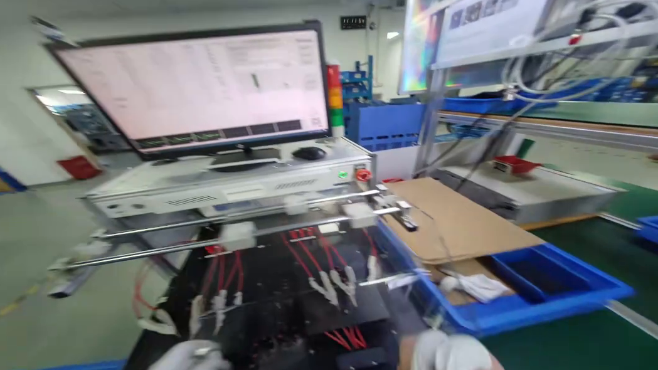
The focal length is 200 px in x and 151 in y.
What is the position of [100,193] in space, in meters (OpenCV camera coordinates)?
(-0.527, 0.027, 0.411)

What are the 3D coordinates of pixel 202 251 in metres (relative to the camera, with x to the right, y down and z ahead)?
(-0.434, 0.301, 0.657)

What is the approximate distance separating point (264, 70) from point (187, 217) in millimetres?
729

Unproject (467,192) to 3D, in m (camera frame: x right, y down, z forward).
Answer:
(0.615, 0.039, 0.954)

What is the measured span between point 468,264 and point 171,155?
92.4cm

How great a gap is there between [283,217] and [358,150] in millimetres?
408

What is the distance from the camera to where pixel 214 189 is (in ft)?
1.429

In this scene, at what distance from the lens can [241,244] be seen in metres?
0.372

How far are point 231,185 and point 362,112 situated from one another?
68.4 centimetres

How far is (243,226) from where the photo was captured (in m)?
0.383

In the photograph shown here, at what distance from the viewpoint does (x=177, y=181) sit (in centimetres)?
44.5

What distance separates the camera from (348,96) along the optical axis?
386.6 cm

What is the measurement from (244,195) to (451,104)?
900 mm

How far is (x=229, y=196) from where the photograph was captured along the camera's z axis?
44.5 centimetres

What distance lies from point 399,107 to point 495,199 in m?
0.635

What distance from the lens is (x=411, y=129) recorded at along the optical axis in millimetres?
1001

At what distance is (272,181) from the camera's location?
460 millimetres

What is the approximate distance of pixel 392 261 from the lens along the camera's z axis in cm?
66.5
